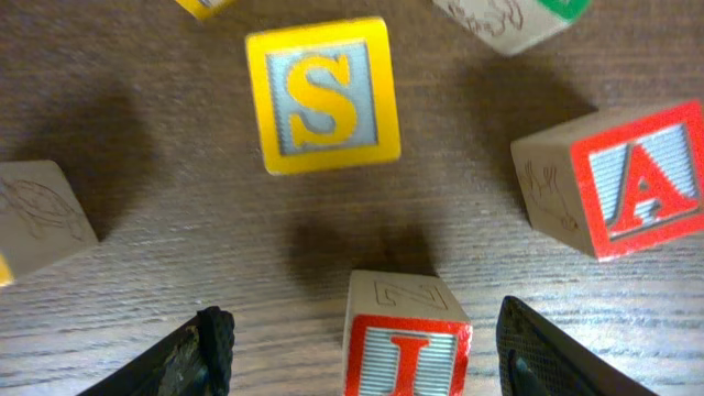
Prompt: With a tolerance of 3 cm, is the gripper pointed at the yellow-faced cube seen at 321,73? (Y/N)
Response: N

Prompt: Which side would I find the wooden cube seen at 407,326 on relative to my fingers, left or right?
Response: Right, as far as I can tell.

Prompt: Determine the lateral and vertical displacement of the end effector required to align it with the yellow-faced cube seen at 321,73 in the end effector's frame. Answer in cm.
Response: Move the gripper 0.6 cm left and 6.2 cm up.

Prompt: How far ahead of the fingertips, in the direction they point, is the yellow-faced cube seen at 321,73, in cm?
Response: 1.1 cm or so.

